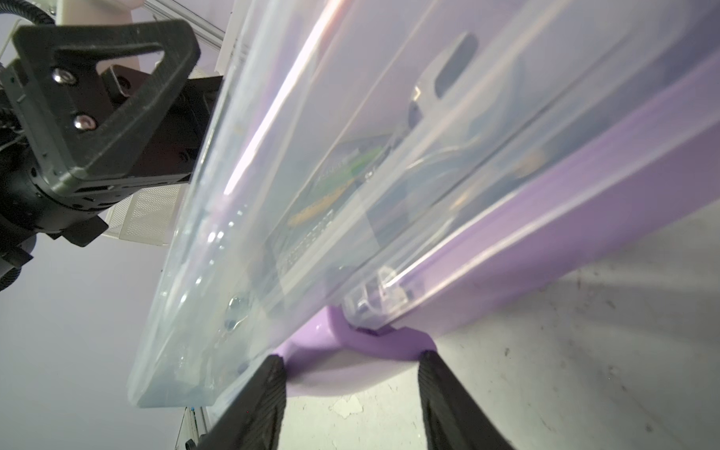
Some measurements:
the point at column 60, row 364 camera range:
19.6in
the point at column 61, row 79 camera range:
3.8in
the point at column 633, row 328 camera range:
3.7in
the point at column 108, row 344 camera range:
21.0in
